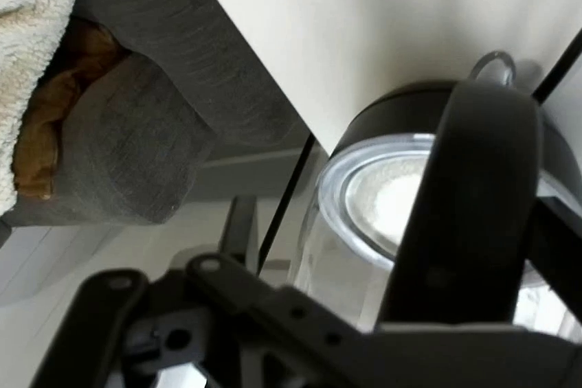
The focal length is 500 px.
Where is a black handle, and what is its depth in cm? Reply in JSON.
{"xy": [461, 202], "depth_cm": 15.6}
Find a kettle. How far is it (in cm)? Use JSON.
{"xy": [346, 218], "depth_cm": 32.9}
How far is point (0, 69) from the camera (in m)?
0.83
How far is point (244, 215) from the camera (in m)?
0.14
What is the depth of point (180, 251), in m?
1.74
